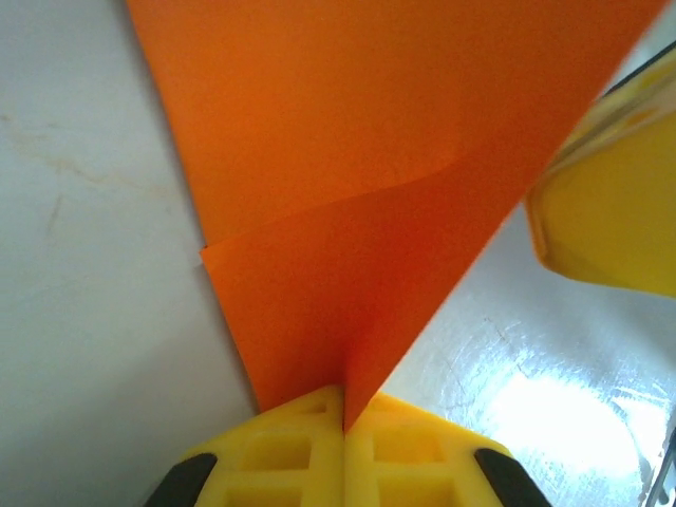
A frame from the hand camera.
On the wrist camera, does the arm need to shift up or down to be pointed dead at the partly orange paper sheet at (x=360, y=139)?
Up
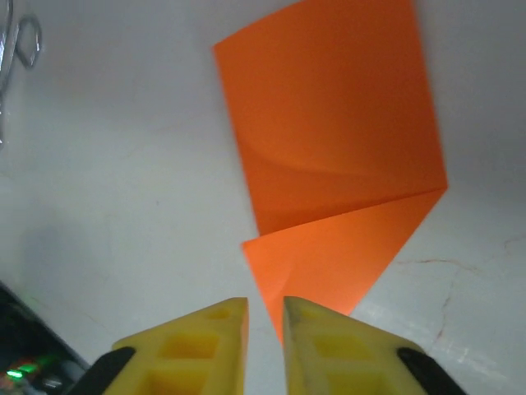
On the wrist camera, does the arm need to shift up or down to be pointed dead at the partly orange paper sheet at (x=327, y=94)?
Up
